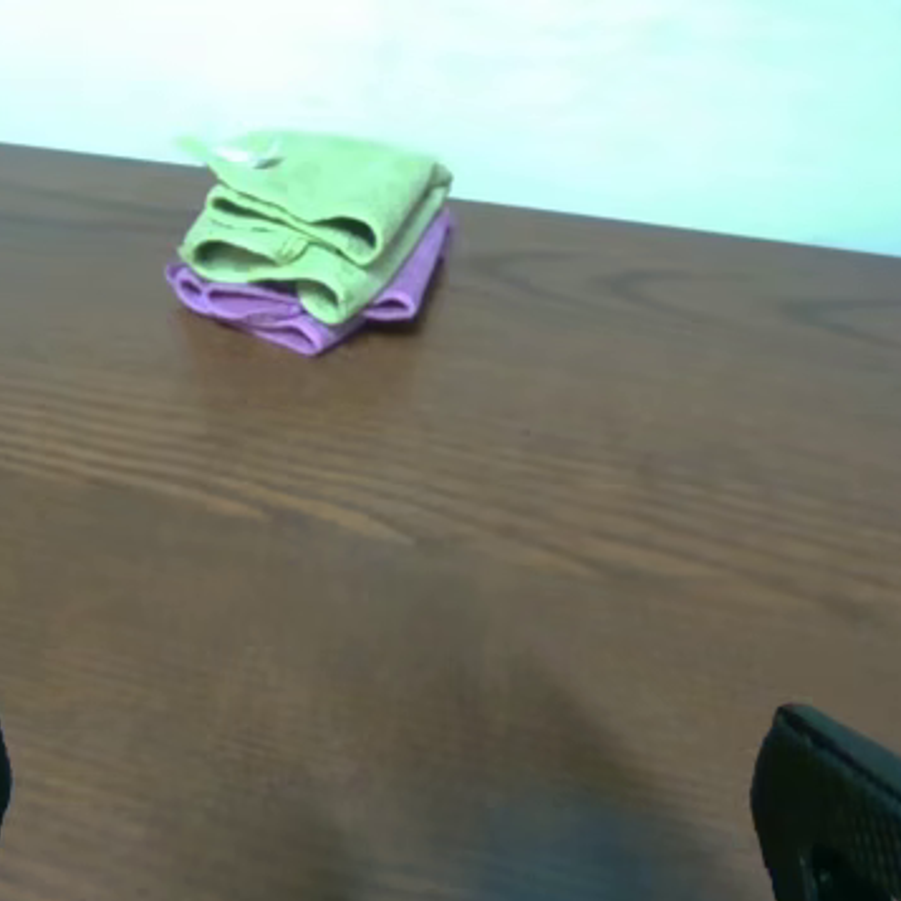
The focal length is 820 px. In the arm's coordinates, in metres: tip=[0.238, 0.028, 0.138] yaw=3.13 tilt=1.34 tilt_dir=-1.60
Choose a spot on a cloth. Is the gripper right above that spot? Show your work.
Cloth: at (321, 210)
Spot straight below the gripper: below the picture
Gap right in the picture ~ -0.021 m
Gap up in the picture ~ 0.341 m
Picture right, in the arm's axes = (cos(yaw), sin(yaw)) = (cos(3.13), sin(3.13)) = (-1.000, 0.012)
Picture up, in the arm's axes = (-sin(yaw), cos(yaw)) = (-0.012, -1.000)
Move = gap right * picture right + gap up * picture up = -0.021 * (-1.000, 0.012) + 0.341 * (-0.012, -1.000) = (0.017, -0.341) m
New position = tip + move = (0.238, 0.028) + (0.017, -0.341) = (0.255, -0.313) m
Distance to move = sqrt(0.017**2 + (-0.341)**2) = 0.341 m
Lined up (within 0.02 m)? 0.341 >= 0.02, so no
